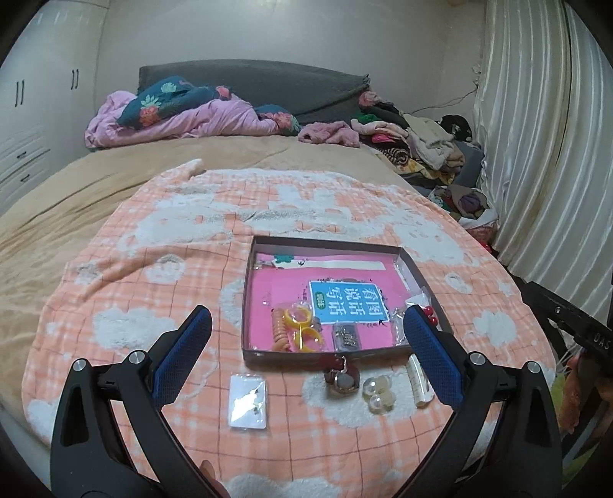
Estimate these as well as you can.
**Need depth of the orange checked blanket located at [184, 245] from the camera. I need it in cm. Roughly is fine.**
39 centimeters

**How far is the small silver packet located at [347, 337] away from the orange checked blanket located at [184, 245]? I need it in cm. Roughly is fine.**
31 centimeters

**How far back from the lens is the small silver packet located at [347, 337]? I need it in cm. Roughly is fine.**
29 centimeters

**Find the real distance, not the image one, between the spot at [348, 205] and the spot at [301, 101]. I need it in cm. Roughly is fine.**
157 centimeters

**Find out if the white hair clip located at [420, 383] is farther than 50 centimeters from the camera**
no

